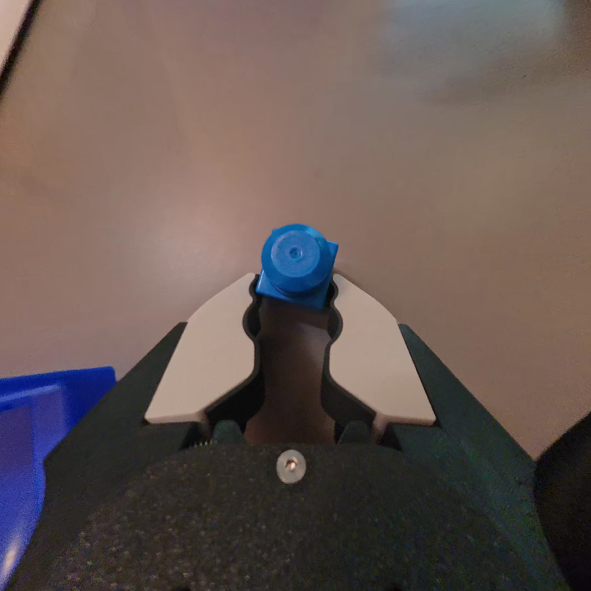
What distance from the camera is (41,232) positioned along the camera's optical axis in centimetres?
15.5

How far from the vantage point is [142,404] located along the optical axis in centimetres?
6.4

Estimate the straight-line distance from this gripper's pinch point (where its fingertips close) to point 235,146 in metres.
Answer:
0.10

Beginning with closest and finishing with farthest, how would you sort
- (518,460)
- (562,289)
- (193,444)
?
(193,444) → (518,460) → (562,289)

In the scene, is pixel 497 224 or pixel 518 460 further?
pixel 497 224

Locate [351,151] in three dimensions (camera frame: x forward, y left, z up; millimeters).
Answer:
(159, -36, 92)

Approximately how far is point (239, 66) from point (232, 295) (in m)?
0.17

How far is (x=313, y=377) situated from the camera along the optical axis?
0.14 meters

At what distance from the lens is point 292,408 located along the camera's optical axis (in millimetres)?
139

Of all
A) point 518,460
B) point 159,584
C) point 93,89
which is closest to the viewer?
point 159,584

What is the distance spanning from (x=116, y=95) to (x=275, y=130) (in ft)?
0.36

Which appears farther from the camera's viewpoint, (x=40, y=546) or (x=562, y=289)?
(x=562, y=289)

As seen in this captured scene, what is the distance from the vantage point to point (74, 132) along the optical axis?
0.16 meters

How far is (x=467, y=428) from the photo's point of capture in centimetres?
6.0

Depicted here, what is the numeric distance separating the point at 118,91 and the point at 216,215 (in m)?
0.11

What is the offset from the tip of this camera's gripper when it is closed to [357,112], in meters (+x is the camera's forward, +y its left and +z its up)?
(0.019, -0.042, 0.111)

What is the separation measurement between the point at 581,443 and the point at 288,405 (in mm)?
151

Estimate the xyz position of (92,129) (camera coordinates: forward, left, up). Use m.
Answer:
(0.164, 0.135, 0.110)

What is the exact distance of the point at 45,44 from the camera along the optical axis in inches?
6.83

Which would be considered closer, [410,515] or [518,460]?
[410,515]

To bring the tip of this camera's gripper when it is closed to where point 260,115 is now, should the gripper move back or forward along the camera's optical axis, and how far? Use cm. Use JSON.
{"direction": "forward", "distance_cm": 2.0}

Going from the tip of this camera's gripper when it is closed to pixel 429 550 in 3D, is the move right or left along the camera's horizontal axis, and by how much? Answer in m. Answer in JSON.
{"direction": "right", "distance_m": 0.023}

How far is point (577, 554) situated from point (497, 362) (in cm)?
8.8

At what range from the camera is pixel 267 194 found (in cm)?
15.6

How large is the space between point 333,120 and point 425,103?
0.06m

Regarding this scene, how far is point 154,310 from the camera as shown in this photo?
148mm

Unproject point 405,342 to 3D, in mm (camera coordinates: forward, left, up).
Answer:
(84, -37, -16)
